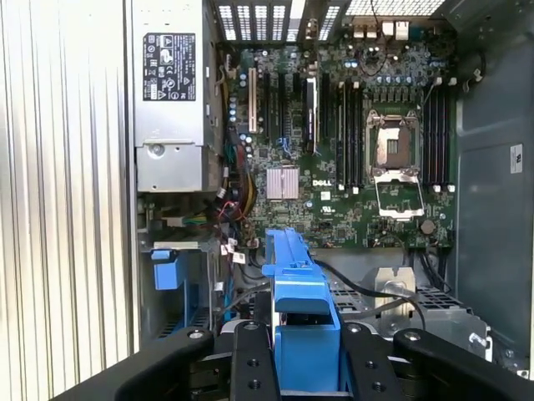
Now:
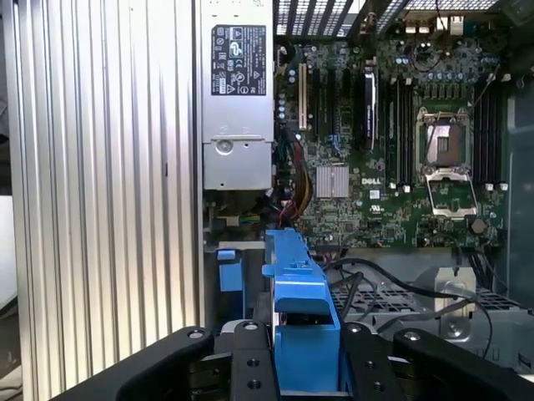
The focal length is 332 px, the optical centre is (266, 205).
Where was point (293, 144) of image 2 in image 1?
[236, 147]
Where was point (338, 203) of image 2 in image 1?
[289, 204]
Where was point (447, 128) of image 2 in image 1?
[397, 130]
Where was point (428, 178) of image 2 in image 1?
[377, 180]
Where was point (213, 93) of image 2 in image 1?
[144, 98]
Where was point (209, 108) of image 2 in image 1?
[140, 113]
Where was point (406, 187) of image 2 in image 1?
[355, 189]
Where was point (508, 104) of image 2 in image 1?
[456, 107]
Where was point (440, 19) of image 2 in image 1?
[385, 24]
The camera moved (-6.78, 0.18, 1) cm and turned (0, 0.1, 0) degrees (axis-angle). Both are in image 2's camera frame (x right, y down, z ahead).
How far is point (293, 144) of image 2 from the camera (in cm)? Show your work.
Same point in image 1: (236, 147)
Lens distortion: small
Corrected for the turn = (236, 147) rotated by (0, -0.1, 0) degrees = (235, 147)
Parallax in x = 235 - 293 = -58 px
Pixels from centre = 235 - 266 = -31 px
Depth = (focal length × move right - pixels from centre × move ahead) / parallax = (332 × (-6.78) - (-31) × 1) / (-58) = (-2250.96 - (-31)) / (-58) = -2219.96 / (-58) = 38.3 cm
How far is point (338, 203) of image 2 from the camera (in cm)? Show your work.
Same point in image 1: (289, 204)
Lens distortion: small
Corrected for the turn = (289, 204) rotated by (0, -0.1, 0) degrees = (288, 204)
Parallax in x = 288 - 338 = -50 px
Pixels from centre = 288 - 266 = 22 px
Depth = (focal length × move right - pixels from centre × move ahead) / parallax = (332 × (-6.78) - 22 × 1) / (-50) = (-2250.96 - 22) / (-50) = -2272.96 / (-50) = 45.5 cm
